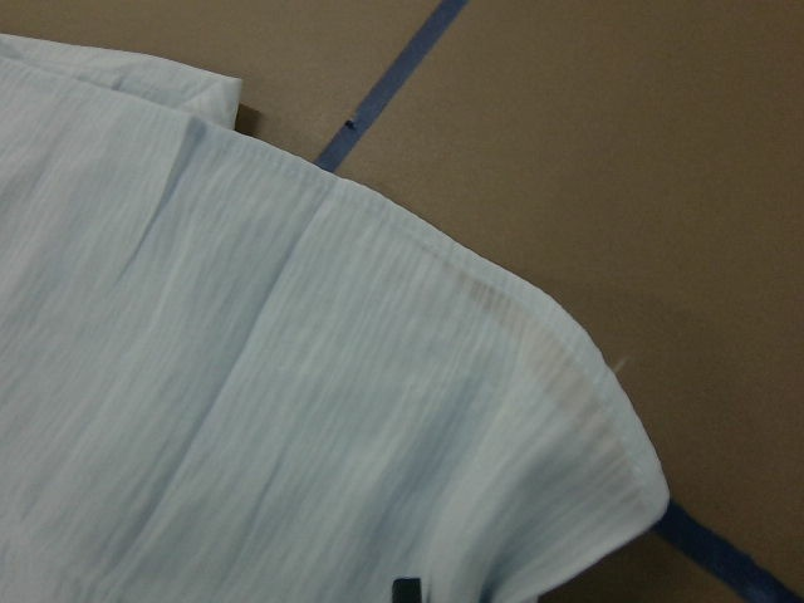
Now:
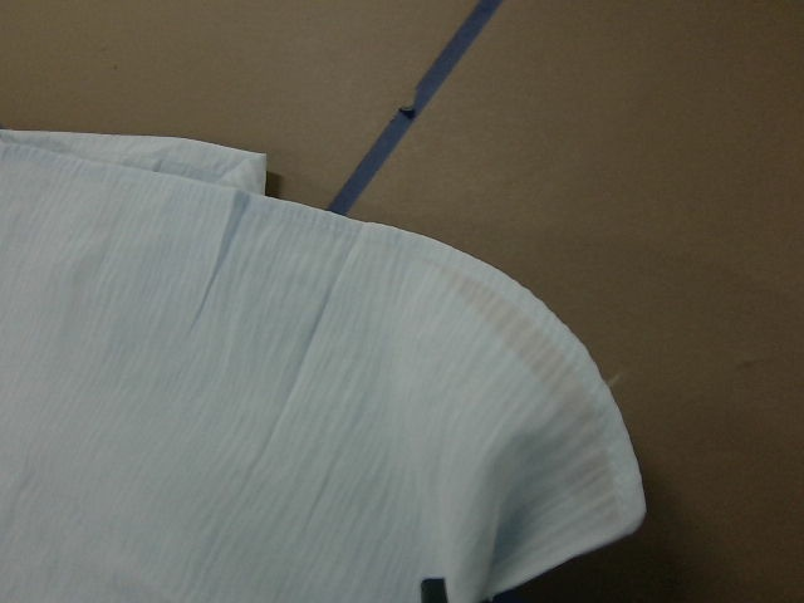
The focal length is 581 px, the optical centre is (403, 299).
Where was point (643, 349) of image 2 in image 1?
[764, 210]
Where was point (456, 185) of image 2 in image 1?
[530, 53]
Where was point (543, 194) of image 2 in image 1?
[633, 58]
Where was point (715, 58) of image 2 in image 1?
out of view
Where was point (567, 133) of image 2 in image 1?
out of view
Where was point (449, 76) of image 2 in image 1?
out of view
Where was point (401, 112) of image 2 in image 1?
out of view
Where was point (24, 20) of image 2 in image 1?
out of view
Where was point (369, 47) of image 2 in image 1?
out of view
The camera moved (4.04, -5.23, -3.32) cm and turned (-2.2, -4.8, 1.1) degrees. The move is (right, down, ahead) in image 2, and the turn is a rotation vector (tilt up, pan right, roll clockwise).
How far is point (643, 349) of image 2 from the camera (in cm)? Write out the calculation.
Match in image 1: (764, 210)
Lens distortion: small
Without the rotation = (764, 210) rotated by (2.2, 4.8, -1.1) degrees = (836, 173)
Shift in x = 836 - 643 = 193 px
Pixels from centre = 836 - 403 = 433 px
Depth = (focal length * move right - pixels from centre * move ahead) / shift = (581 * 4.04 - 433 * (-3.32)) / 193 = (2347.24 - (-1437.56)) / 193 = 3784.8 / 193 = 19.6 cm
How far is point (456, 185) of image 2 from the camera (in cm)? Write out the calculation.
Match in image 1: (530, 53)
Lens distortion: small
Without the rotation = (530, 53) rotated by (2.2, 4.8, -1.1) degrees = (580, 17)
Shift in y = 17 - 185 = -168 px
Pixels from centre = 17 - 299 = -282 px
Depth = (focal length * move down - pixels from centre * move ahead) / shift = (581 * (-5.23) - (-282) * (-3.32)) / (-168) = (-3038.63 - 936.24) / (-168) = -3974.87 / (-168) = 23.7 cm
